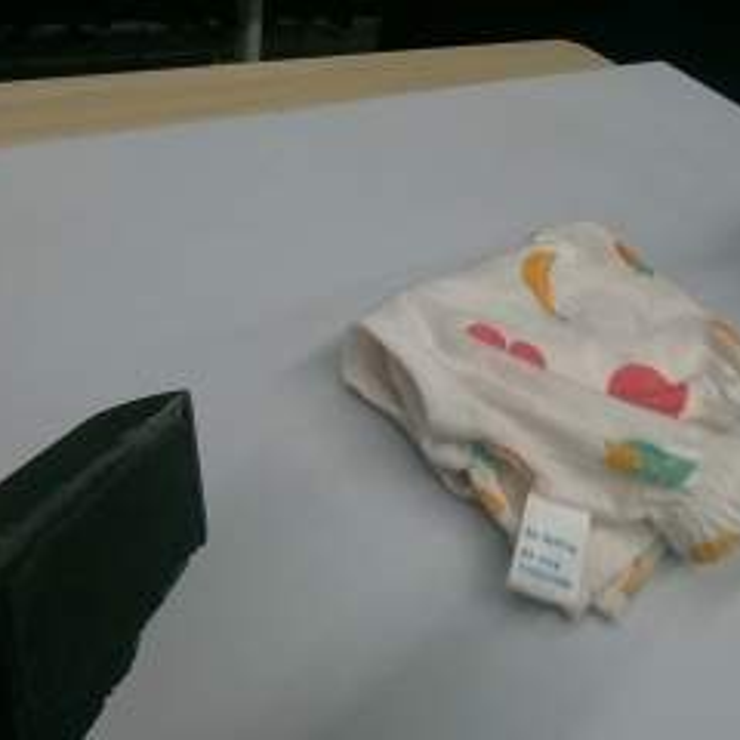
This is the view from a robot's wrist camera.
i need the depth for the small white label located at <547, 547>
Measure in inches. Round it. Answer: Estimated at 8 in.
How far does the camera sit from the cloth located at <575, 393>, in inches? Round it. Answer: The camera is 8 in from the cloth located at <575, 393>.
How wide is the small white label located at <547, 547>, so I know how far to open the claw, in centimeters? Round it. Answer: 2 cm, roughly.
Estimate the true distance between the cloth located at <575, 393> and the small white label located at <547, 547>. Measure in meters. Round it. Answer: Approximately 0.05 m.
